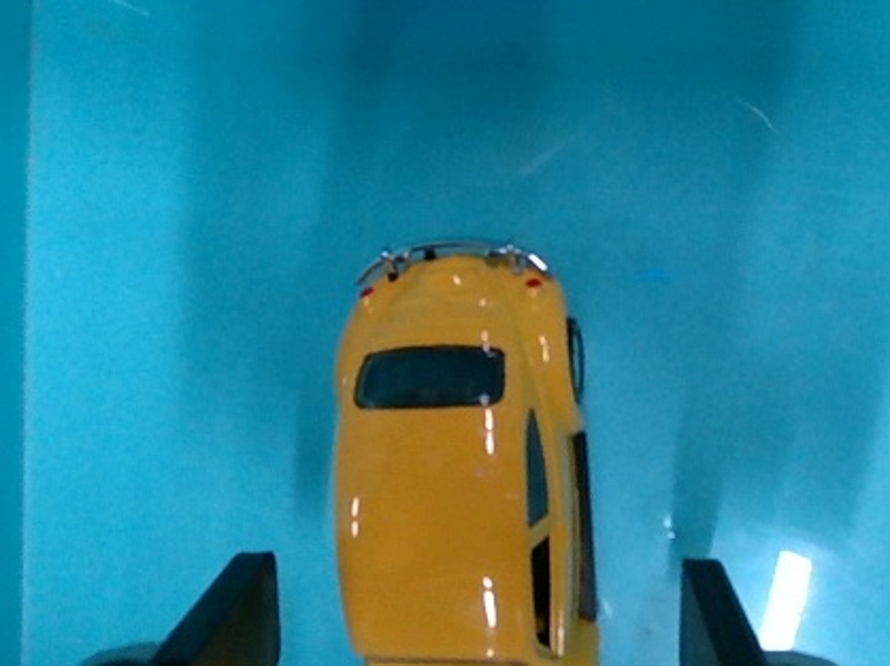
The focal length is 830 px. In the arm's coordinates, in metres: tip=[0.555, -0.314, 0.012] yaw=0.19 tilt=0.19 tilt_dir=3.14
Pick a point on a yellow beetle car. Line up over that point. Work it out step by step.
Yellow beetle car: pixel (463, 509)
Where the gripper would land: (485, 588)
Gap right in the image ≈ 0.002 m
Gap up in the image ≈ 0.025 m
Image right, in the arm's axes = (cos(yaw), sin(yaw)) = (cos(0.19), sin(0.19)) = (0.982, 0.189)
Image up, in the arm's axes = (-sin(yaw), cos(yaw)) = (-0.189, 0.982)
Move = gap right * image right + gap up * image up = 0.002 * (0.982, 0.189) + 0.025 * (-0.189, 0.982) = (-0.003, 0.025) m
Goal = tip + move = (0.555, -0.314) + (-0.003, 0.025) = (0.552, -0.289) m
Length of the move = sqrt((-0.003)^2 + 0.025^2) = 0.025 m
Lined up already (within 0.02 m)? 0.025 >= 0.02, so no
